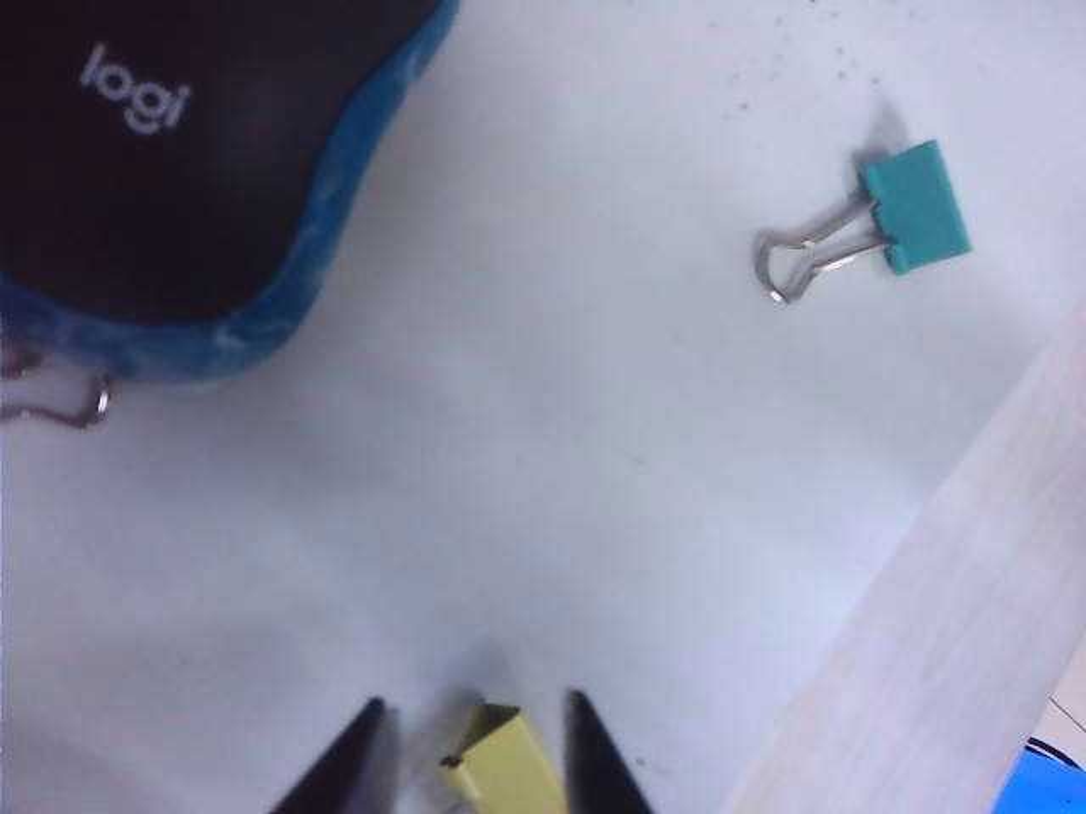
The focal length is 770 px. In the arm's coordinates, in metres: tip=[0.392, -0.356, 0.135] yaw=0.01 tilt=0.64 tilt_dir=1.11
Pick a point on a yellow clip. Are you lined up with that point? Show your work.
Yellow clip: at (504, 769)
Spot straight below the gripper: (420, 628)
Error right in the image ≈ 0.014 m
Error up in the image ≈ -0.023 m
Image right, in the arm's axes = (cos(yaw), sin(yaw)) = (cos(0.01), sin(0.01)) = (1.000, 0.010)
Image up, in the arm's axes = (-sin(yaw), cos(yaw)) = (-0.010, 1.000)
Move = error right × image right + error up × image up = 0.014 × (1.000, 0.010) + (-0.023) × (-0.010, 1.000) = (0.014, -0.023) m
Target = tip + move = (0.392, -0.356) + (0.014, -0.023) = (0.406, -0.379) m
Length of the move = √(0.014² + (-0.023)²) = 0.027 m
Lined up (within 0.02 m)? 0.027 ≥ 0.02, so no
